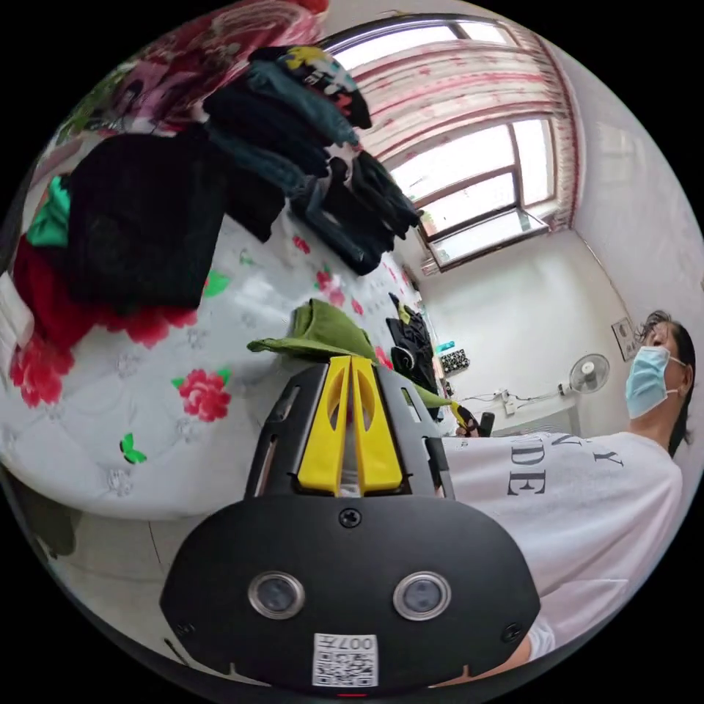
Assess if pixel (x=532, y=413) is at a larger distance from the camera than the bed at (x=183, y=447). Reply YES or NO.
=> YES
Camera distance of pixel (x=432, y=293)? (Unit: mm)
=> roughly 2514 mm
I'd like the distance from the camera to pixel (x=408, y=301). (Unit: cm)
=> roughly 181.6 cm
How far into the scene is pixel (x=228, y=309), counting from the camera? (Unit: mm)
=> roughly 322 mm
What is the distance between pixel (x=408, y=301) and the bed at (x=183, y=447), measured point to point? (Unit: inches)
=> roughly 74.1 in
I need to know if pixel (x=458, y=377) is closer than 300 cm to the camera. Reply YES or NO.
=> YES
